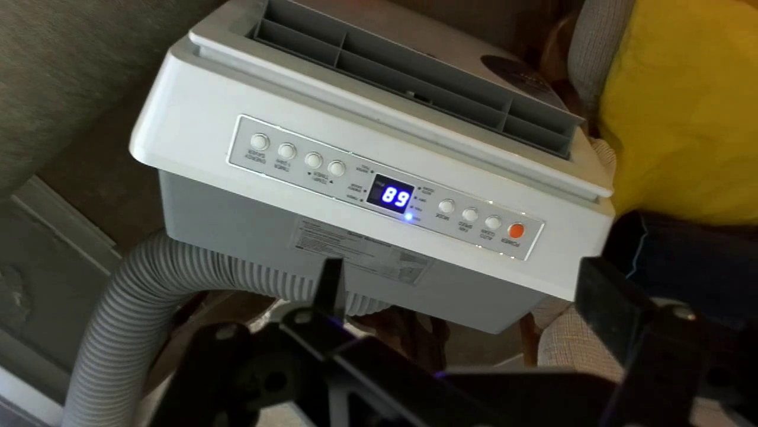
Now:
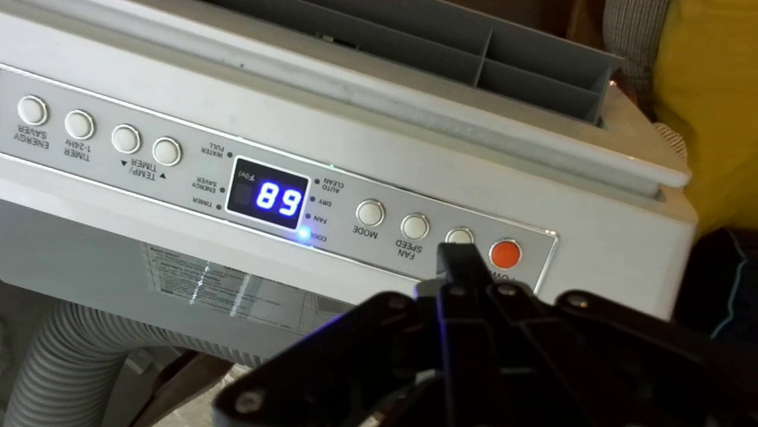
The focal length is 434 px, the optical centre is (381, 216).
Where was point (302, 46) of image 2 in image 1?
[413, 110]
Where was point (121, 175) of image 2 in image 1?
[306, 180]
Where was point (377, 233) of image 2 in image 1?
[449, 217]
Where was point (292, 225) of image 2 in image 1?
[402, 211]
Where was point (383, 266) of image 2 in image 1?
[450, 235]
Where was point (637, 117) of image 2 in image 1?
[588, 150]
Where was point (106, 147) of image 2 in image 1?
[300, 164]
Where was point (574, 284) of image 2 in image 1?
[550, 247]
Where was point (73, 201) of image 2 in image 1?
[275, 194]
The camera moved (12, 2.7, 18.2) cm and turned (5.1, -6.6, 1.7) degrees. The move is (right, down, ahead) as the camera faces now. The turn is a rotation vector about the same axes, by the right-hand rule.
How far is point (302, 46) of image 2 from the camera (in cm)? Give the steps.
In image 1: (413, 110)
Lens distortion: small
Without the rotation = (413, 110) rotated by (-5.1, 6.6, -1.7) degrees = (460, 147)
Parallax in x = 460 - 302 = 158 px
Pixels from centre = 460 - 381 = 79 px
Depth = (focal length * move right - pixels from centre * move ahead) / parallax = (434 * 12 - 79 * 18.2) / 158 = (5208 - 1437.8) / 158 = 3770.2 / 158 = 23.9 cm
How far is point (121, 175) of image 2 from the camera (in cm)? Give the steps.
In image 1: (306, 180)
Lens distortion: small
Without the rotation = (306, 180) rotated by (-5.1, 6.6, -1.7) degrees = (356, 220)
Parallax in x = 356 - 121 = 235 px
Pixels from centre = 356 - 381 = -25 px
Depth = (focal length * move right - pixels from centre * move ahead) / parallax = (434 * 12 - (-25) * 18.2) / 235 = (5208 - (-455)) / 235 = 5663 / 235 = 24.1 cm
